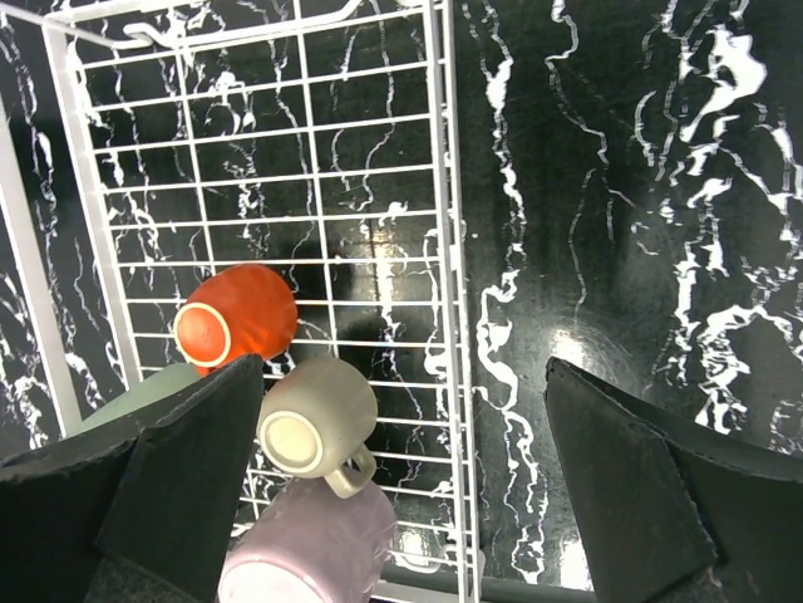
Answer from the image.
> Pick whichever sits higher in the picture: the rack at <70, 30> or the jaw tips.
The rack at <70, 30>.
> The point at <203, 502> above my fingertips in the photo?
No.
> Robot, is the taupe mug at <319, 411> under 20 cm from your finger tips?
Yes.
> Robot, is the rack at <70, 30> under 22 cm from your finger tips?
No.
